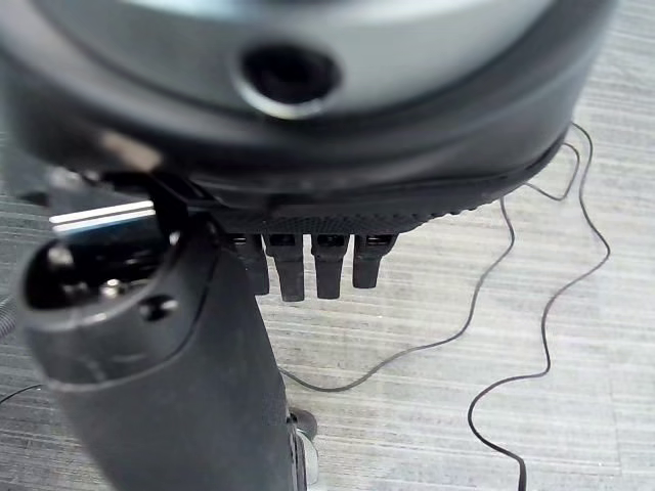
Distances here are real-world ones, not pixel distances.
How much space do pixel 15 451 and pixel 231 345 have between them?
0.820m

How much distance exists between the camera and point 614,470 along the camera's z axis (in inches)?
22.26

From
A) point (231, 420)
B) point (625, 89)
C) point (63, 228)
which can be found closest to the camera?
point (63, 228)

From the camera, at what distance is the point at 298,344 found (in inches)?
25.18

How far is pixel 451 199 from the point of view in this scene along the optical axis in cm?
7.8

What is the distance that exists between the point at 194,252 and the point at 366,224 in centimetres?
4.7

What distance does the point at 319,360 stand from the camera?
2.055ft

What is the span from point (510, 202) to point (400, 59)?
81.5 cm

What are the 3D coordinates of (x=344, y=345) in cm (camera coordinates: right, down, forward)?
(3.9, 18.2, 63.6)

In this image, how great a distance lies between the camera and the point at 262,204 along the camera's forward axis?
0.242ft

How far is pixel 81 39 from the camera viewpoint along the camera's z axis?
0.041 meters

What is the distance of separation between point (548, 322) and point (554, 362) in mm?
79

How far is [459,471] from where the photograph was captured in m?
0.567

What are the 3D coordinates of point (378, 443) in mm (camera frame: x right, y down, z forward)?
(98, 349, 579)

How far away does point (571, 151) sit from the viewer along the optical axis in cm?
76.6

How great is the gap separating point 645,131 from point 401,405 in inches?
36.02

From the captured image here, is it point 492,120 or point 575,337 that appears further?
point 575,337

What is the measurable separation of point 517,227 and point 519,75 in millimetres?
779

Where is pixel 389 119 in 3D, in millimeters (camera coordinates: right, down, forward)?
(12, -25, 57)

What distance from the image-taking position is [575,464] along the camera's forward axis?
0.569m

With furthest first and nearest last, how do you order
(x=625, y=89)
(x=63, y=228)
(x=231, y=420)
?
(x=625, y=89)
(x=231, y=420)
(x=63, y=228)

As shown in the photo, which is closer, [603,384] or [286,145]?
[286,145]

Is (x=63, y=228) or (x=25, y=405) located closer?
(x=63, y=228)
